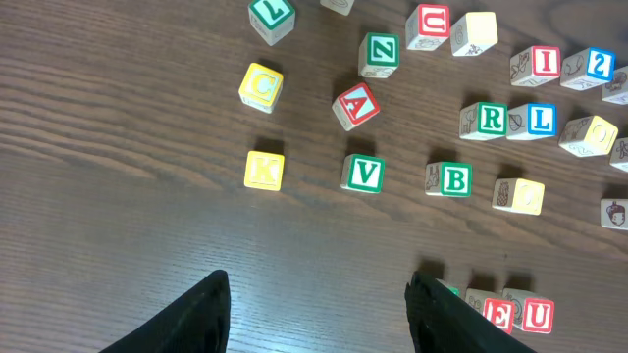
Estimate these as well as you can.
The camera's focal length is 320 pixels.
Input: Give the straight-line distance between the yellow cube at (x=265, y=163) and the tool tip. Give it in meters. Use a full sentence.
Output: The yellow cube at (x=265, y=163) lies roughly 0.180m from the fingertips.
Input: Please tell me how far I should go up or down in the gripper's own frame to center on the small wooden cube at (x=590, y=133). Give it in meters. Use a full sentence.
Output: The TCP, moving up or down in the gripper frame to center on the small wooden cube at (x=590, y=133), needs to go 0.025m down.
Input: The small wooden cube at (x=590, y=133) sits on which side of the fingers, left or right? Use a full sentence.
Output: Relative to my fingers, the small wooden cube at (x=590, y=133) is on my right.
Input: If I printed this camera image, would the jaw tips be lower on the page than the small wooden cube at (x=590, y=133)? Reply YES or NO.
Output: YES.
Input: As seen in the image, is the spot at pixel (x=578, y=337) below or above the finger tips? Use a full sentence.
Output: The spot at pixel (x=578, y=337) appears below the finger tips in the image.
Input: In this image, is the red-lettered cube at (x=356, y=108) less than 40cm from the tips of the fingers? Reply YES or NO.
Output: YES
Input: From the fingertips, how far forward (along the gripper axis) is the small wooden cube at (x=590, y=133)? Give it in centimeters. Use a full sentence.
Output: Ignoring sideways offset, the small wooden cube at (x=590, y=133) is ahead of the fingertips along the approach axis by 22.3cm.
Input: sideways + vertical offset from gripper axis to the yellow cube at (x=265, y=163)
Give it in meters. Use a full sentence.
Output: In the gripper's own frame, pointing the fingers straight at the yellow cube at (x=265, y=163) calls for a shift of 0.042m left and 0.034m down.
